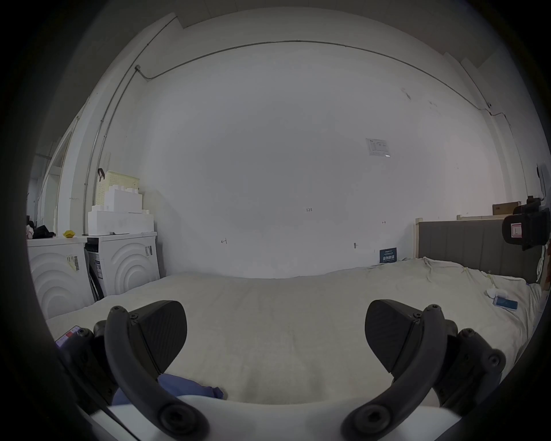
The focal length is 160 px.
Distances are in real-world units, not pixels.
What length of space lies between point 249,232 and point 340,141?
40.10 inches

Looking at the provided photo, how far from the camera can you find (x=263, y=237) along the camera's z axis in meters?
1.169

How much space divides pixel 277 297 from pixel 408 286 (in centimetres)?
67.9

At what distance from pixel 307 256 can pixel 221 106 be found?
1.518 metres

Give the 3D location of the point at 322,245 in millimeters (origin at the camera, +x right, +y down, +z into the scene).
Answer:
(336, 174, 1141)

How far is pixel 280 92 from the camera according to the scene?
1186 millimetres

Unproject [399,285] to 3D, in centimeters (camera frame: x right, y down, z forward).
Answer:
(63.3, 33.3, 63.7)

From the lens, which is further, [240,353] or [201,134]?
[201,134]

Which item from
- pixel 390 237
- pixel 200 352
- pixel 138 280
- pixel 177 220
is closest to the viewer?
pixel 200 352

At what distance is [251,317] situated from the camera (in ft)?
1.822

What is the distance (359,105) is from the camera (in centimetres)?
113.8

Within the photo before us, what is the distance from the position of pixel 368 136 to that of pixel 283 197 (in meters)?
0.929

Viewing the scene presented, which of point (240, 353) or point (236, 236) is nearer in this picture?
point (240, 353)

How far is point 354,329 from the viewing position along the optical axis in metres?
0.417

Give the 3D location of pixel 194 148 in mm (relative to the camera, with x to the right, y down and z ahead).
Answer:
(-717, -639, 1226)

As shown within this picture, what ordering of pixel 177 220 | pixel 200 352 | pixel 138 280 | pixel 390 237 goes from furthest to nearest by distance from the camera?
pixel 177 220, pixel 390 237, pixel 138 280, pixel 200 352

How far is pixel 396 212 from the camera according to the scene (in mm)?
1109

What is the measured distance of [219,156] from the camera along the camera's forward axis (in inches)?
47.52

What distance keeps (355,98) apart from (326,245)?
4.614 feet

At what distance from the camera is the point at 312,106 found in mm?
1166

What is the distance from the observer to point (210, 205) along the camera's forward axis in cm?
120.4

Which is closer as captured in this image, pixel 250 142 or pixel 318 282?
pixel 318 282

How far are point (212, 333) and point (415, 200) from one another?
1691mm
